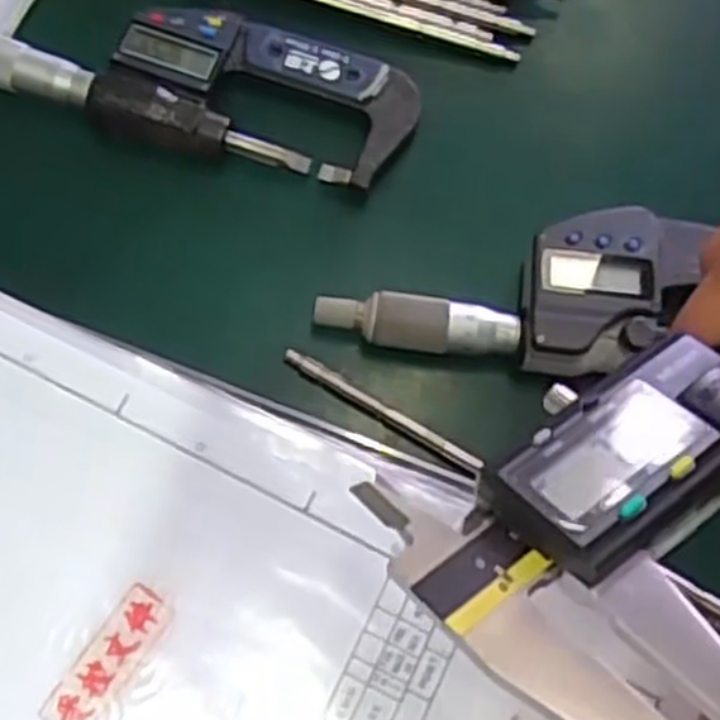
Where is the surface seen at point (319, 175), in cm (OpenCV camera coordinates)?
(-1.4, -6.6, 34.7)

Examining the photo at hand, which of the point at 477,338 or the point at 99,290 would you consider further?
the point at 99,290

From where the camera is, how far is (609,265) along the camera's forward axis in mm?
329

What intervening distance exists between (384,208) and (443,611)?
20.0 cm

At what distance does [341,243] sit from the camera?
35.7 centimetres

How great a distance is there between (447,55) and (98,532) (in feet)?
0.760

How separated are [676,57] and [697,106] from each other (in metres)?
0.021

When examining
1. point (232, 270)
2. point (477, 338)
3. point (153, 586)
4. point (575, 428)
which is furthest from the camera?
point (232, 270)

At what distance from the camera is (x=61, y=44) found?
0.374m

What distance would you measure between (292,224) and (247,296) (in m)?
0.033

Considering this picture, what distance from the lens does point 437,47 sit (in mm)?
370

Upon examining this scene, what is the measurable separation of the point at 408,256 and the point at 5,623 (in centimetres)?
19.6

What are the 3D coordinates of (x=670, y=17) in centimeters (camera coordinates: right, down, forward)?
(11.7, -13.1, 38.1)

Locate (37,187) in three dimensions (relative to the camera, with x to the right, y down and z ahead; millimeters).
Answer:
(-122, -65, 362)

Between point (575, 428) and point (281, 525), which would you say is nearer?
point (575, 428)

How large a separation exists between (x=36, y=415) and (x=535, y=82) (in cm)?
23.4

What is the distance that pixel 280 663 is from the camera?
22.2 cm

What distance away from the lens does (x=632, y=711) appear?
164mm

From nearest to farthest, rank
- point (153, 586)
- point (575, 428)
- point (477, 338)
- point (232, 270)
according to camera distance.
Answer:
point (575, 428) → point (153, 586) → point (477, 338) → point (232, 270)

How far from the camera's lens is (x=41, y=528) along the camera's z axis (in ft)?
0.737

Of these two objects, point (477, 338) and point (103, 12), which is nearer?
point (477, 338)

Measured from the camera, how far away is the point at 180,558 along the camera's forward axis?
0.226m

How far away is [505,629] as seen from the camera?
0.570 ft
